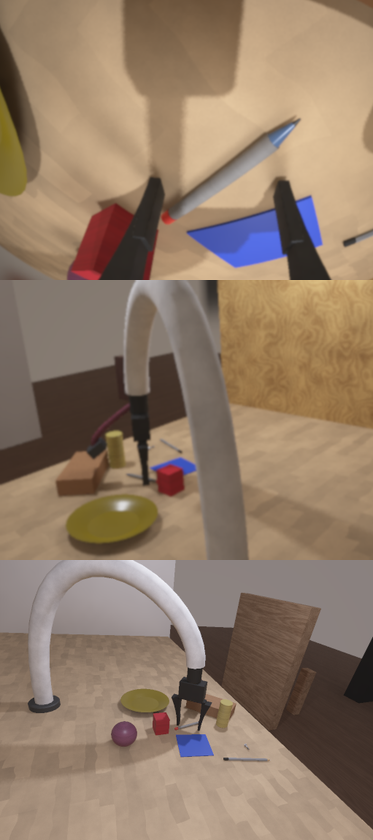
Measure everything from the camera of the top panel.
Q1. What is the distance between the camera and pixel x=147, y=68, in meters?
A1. 0.082 m

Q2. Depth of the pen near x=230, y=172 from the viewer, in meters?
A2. 0.100 m

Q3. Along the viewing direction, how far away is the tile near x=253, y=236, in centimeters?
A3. 14.9 cm

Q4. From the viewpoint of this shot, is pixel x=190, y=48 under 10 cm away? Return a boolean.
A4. true

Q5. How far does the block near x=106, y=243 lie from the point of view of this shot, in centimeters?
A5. 11.9 cm

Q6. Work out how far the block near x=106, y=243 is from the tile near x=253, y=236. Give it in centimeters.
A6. 10.8 cm

